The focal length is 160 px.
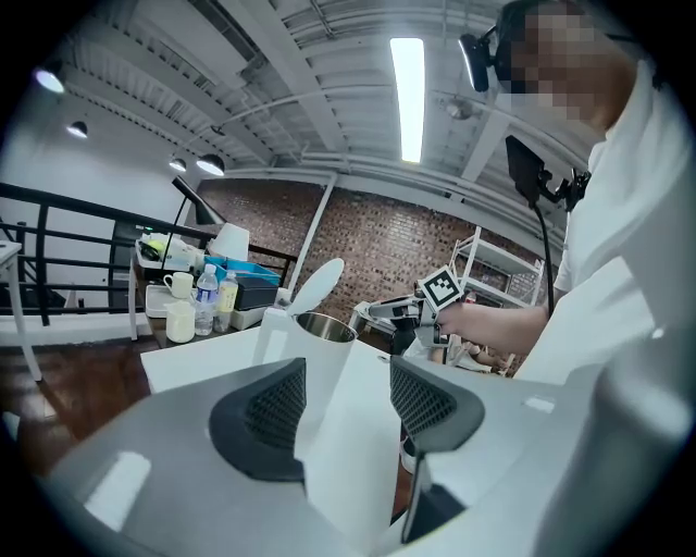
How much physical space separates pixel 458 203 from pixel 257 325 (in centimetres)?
291.3

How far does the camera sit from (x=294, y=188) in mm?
2944

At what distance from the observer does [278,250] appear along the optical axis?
2943mm

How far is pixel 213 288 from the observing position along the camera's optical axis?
0.413 m

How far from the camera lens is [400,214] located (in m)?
2.403

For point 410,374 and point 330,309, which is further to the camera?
point 330,309

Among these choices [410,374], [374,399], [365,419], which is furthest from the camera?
[374,399]

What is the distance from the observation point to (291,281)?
2.684m

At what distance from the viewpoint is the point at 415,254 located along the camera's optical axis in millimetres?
2354

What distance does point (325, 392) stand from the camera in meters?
0.303

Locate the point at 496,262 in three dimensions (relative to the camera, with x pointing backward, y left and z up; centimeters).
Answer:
(-182.6, -205.0, 21.1)

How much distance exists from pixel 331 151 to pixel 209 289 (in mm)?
2790

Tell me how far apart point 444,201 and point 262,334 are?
9.292ft

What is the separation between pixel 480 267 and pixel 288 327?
2.785 m

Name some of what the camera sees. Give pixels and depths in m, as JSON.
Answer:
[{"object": "teapot", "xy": [322, 354], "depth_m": 0.275}]

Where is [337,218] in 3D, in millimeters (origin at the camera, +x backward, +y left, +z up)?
(-2638, 181, 997)

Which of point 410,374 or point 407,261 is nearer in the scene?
point 410,374

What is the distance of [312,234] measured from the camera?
102.98 inches
